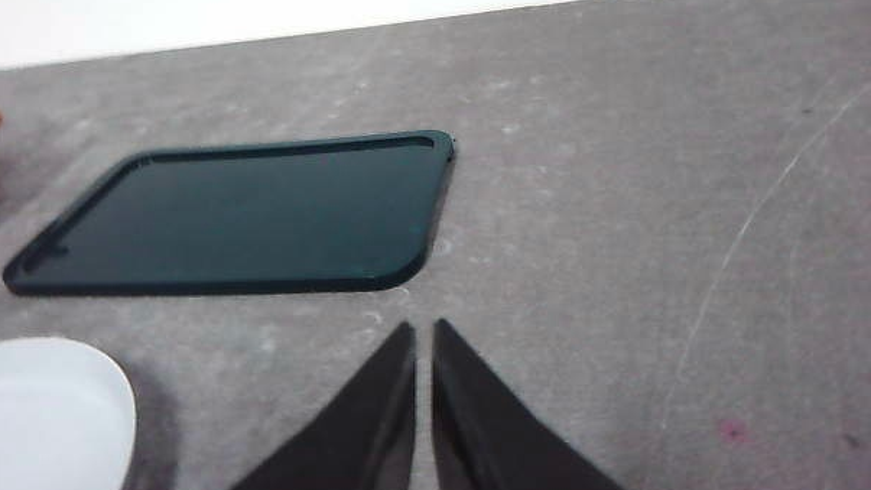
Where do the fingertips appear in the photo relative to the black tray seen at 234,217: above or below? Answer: The fingertips appear below the black tray seen at 234,217 in the photo.
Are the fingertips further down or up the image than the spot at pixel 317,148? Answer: The fingertips are further down in the image.
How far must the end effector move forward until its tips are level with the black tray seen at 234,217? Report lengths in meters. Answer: 0.281 meters.
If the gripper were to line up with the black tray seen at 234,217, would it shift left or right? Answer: Looks like left.
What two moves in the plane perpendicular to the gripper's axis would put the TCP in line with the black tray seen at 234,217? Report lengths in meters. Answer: It's 0.120 meters to the left and 0.099 meters down.
